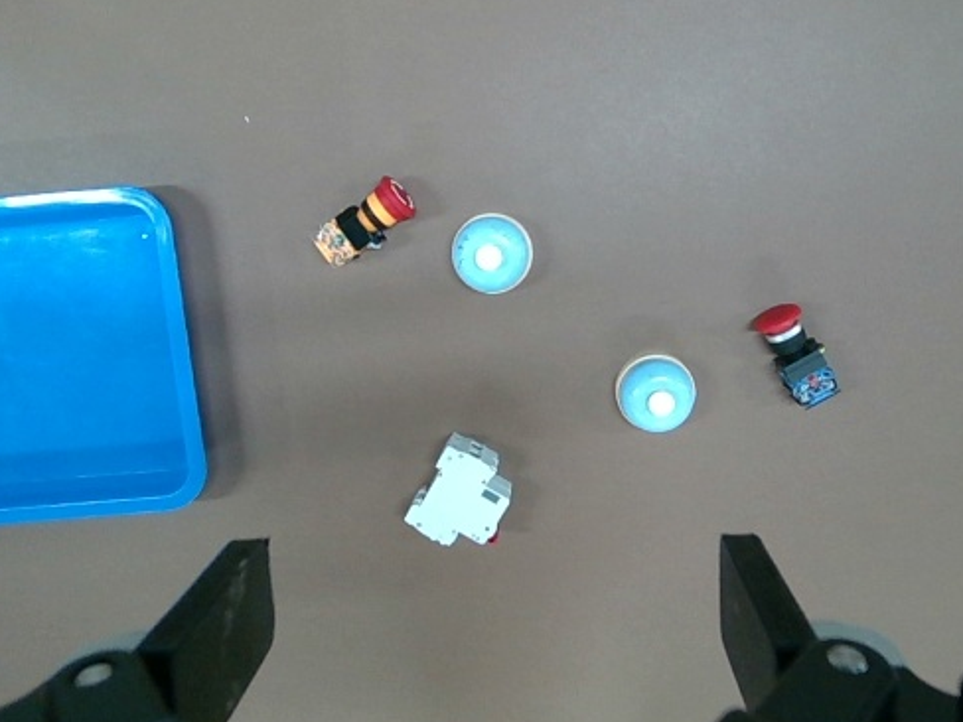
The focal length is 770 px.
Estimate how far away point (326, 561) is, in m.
0.648
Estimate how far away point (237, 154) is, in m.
0.609
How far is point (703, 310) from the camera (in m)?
0.616
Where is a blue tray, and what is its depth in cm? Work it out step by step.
Pixel: (52, 377)
Opposite edges: (31, 195), (59, 517)
Size in pixels = √((59 − 31)² + (517 − 195)²) = 323 px
Actual size ≈ 26.0 cm
Depth = focal length × actual size / size in pixels = 770 × 26.0 / 323 = 62.0 cm
